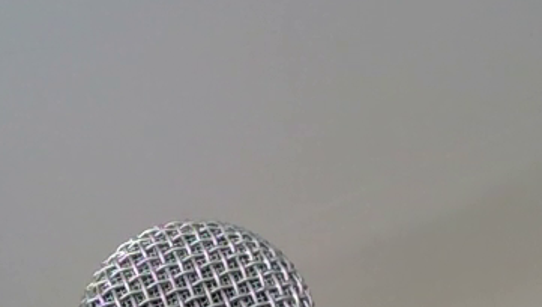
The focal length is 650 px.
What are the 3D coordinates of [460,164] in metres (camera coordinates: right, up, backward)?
(0.101, -0.007, -0.355)

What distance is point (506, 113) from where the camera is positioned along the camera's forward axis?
340mm

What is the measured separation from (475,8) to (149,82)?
0.478 feet

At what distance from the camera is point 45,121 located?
0.279 metres

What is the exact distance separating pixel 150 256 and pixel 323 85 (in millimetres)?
202

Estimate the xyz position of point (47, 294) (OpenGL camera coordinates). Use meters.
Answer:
(-0.123, -0.077, -0.341)

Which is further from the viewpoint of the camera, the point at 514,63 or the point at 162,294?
the point at 514,63

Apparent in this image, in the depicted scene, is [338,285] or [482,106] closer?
[482,106]

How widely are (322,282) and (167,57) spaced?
0.587 ft

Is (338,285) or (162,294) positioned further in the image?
(338,285)

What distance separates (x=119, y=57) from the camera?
270 mm

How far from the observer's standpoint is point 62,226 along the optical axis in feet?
1.033

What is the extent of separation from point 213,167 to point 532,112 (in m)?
0.167

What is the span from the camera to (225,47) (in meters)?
0.279

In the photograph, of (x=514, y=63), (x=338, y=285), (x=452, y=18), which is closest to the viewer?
(x=452, y=18)

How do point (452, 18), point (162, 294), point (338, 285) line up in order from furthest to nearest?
point (338, 285)
point (452, 18)
point (162, 294)

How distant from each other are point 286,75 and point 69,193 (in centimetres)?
11.6

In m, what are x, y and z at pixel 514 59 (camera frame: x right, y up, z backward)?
(0.114, 0.043, -0.319)

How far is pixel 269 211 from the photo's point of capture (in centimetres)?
34.2

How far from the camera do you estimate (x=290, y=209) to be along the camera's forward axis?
34.5 centimetres

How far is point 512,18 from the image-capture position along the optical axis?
305mm

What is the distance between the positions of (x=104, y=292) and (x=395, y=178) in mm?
257

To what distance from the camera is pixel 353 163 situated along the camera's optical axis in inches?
13.19
